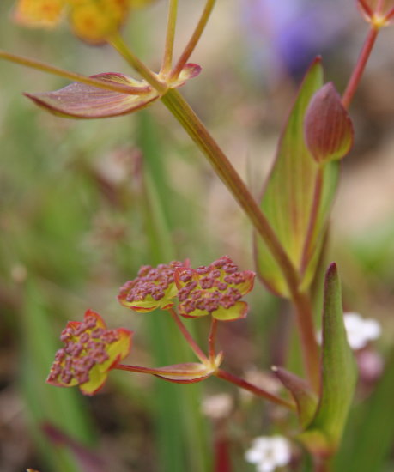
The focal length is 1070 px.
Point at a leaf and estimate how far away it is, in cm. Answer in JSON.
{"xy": [296, 196], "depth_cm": 16.0}
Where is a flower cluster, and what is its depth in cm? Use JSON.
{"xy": [190, 288], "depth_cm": 12.7}
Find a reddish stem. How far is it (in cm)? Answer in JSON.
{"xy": [360, 67], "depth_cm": 14.4}
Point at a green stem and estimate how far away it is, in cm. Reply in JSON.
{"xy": [254, 218], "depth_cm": 14.3}
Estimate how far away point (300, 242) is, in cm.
15.8
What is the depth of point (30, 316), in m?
0.201
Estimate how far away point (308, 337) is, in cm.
15.7
